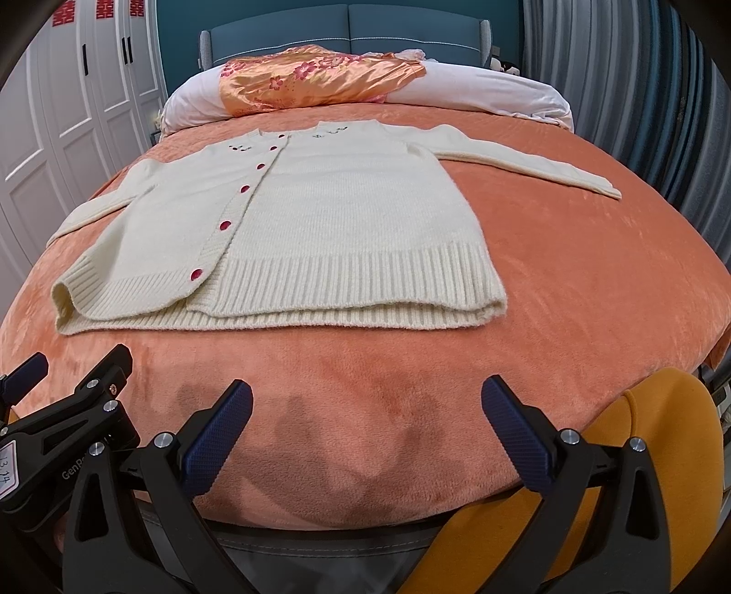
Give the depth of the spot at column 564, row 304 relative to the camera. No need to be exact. Approximately 18 centimetres.
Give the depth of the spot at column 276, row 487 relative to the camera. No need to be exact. Approximately 12 centimetres.
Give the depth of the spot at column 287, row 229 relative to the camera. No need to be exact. Approximately 25 centimetres.
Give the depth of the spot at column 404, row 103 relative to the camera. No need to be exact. Approximately 77 centimetres.
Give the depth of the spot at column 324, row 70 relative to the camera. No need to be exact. Approximately 71 centimetres.
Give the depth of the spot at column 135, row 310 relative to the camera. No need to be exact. Approximately 18 centimetres.
